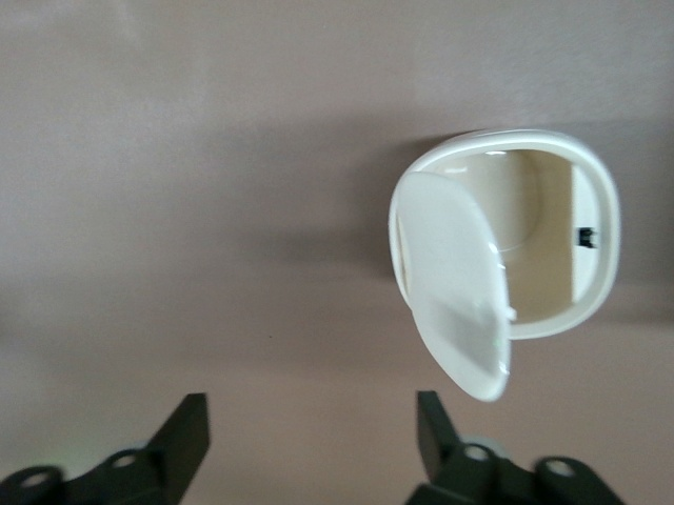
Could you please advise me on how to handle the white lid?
Move it gently, without forcing it.
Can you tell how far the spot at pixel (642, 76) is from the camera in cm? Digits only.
31.0
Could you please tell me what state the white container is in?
The white container is open, with its lid swung aside.
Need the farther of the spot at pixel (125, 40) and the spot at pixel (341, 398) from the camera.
spot at pixel (341, 398)
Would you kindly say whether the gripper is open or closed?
It is open.
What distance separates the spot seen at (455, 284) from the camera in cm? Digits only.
21.5
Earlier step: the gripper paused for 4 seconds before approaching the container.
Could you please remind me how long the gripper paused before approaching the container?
4 seconds
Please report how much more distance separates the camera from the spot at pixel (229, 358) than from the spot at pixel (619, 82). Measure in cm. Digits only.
19.6
